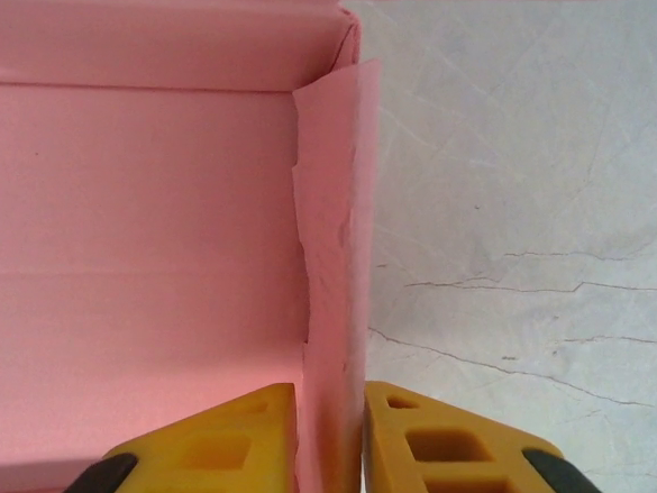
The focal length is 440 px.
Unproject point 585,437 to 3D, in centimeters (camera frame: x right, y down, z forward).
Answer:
(8.0, 5.9, 13.8)

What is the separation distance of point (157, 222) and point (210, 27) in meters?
0.04

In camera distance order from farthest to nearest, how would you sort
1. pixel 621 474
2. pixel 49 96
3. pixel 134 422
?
pixel 621 474
pixel 134 422
pixel 49 96

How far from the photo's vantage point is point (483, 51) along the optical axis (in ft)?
0.34

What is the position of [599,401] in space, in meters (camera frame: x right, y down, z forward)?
(0.082, 0.047, 0.135)

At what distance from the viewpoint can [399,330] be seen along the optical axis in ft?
0.39

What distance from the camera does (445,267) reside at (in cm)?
11.7

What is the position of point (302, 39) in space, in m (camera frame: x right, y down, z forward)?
(-0.005, -0.043, 0.092)

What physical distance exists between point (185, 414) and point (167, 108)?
77 millimetres

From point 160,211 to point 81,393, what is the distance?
51mm

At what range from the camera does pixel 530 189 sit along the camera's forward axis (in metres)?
0.12

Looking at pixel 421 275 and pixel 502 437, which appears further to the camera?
pixel 421 275

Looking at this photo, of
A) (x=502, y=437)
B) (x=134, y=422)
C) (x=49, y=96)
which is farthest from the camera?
(x=134, y=422)

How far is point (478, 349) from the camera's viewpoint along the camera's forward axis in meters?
0.12

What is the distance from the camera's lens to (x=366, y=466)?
80 mm

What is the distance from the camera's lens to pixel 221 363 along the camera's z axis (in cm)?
11.3

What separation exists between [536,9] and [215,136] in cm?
8.2

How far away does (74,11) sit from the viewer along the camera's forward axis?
0.276 feet

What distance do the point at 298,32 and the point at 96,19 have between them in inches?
1.58

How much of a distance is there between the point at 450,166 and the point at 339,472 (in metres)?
0.07

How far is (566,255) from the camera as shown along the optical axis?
0.12 meters

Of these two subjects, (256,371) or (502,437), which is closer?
(502,437)

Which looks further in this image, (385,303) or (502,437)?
(385,303)
